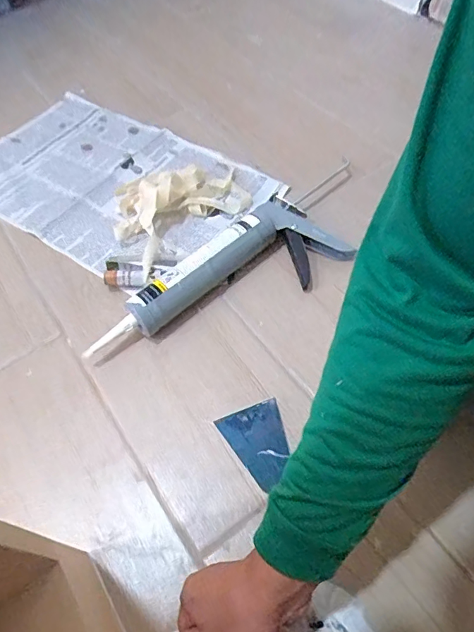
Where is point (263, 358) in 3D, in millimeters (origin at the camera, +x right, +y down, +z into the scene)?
(33, 53, 569)

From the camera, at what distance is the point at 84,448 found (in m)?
0.518

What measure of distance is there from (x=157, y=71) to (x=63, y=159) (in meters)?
0.328

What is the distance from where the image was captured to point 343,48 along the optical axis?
3.592ft

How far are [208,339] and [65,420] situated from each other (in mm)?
198

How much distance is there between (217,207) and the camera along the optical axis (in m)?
0.722

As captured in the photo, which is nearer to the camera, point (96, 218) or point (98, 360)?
point (98, 360)

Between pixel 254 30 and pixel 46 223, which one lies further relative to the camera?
pixel 254 30

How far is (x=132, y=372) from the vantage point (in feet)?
1.896

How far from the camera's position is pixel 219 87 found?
953 mm

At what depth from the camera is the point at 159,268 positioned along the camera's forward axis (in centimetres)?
63.5

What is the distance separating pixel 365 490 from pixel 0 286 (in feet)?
1.887

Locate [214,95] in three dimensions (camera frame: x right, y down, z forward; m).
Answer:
(-0.046, -0.458, 0.945)

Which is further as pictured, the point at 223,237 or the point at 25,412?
the point at 223,237

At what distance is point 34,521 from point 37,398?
0.507 feet

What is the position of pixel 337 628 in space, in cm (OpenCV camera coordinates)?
(9.0, 28.1, 40.9)

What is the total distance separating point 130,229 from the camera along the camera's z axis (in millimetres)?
676

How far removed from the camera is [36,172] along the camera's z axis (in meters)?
0.810

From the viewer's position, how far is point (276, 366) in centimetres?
56.1

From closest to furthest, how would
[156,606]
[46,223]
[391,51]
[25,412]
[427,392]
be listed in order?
[427,392] < [156,606] < [25,412] < [46,223] < [391,51]

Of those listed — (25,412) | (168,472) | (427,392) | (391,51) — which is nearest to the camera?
(427,392)

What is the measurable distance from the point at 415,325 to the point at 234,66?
918 millimetres

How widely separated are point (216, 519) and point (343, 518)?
0.185 meters
